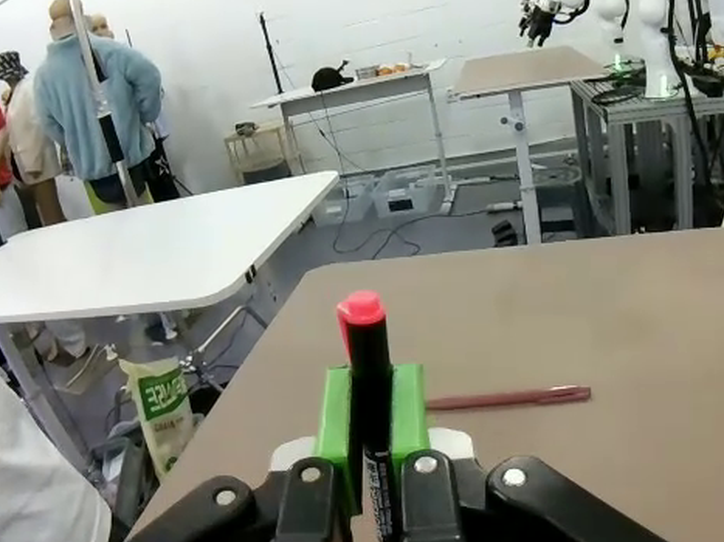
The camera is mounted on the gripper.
<question>Say whether the reddish-brown pen located at 510,397 sits closer to the lens than point 236,73 does.</question>
<answer>Yep.</answer>
<question>I need to know: is point 456,132 over 290 centimetres from the camera?</question>
<answer>Yep.</answer>
<question>Estimate how far from the lens point 101,121 is. No need to be exact. Don't use digits.</question>
<answer>One hundred sixty centimetres.</answer>
<question>How far does the reddish-brown pen located at 510,397 sit from point 236,73? No need to be exact. Don't use digits.</question>
<answer>Four hundred twenty-two centimetres.</answer>
<question>Which one is more in the foreground, point 58,330 or point 720,516?</question>
<answer>Point 720,516.</answer>
